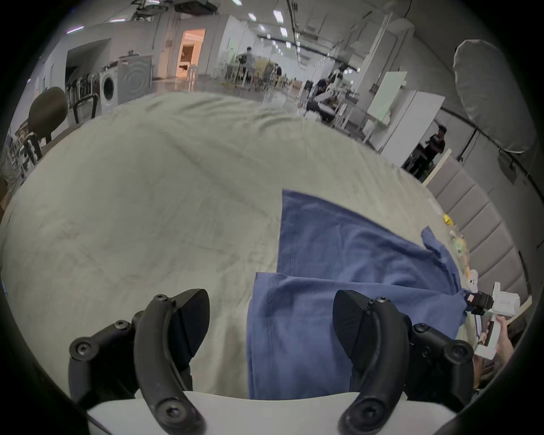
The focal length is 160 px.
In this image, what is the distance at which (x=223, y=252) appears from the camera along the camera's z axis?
0.16 meters

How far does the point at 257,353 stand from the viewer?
10.4 centimetres

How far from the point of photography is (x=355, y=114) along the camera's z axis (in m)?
3.94

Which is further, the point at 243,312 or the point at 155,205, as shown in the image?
the point at 155,205

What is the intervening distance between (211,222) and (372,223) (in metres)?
0.27

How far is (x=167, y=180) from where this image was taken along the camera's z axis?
19.7 centimetres

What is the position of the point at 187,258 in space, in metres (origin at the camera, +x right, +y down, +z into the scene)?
(-0.086, 0.040, 0.145)

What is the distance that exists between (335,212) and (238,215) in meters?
0.15

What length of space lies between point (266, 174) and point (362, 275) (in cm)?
21.5

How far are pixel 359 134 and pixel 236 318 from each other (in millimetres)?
4920

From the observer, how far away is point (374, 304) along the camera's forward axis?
6.4 cm

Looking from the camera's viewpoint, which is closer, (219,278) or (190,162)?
(219,278)

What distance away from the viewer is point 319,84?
10.694 feet

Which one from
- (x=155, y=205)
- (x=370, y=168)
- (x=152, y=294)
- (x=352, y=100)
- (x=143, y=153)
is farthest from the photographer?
(x=352, y=100)

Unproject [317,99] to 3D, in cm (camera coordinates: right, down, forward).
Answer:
(102.7, -271.2, 295.8)

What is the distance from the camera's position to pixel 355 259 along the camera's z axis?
0.20m

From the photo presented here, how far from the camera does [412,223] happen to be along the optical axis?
0.36m

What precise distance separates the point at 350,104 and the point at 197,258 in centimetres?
428.0

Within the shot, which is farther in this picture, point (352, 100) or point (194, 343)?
point (352, 100)

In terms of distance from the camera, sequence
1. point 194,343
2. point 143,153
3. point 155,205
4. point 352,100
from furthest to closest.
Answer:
1. point 352,100
2. point 143,153
3. point 155,205
4. point 194,343

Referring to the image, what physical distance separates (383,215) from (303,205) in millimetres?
224

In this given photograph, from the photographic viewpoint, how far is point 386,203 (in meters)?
0.36

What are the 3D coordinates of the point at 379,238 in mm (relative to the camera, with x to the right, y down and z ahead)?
(187, 36, 241)
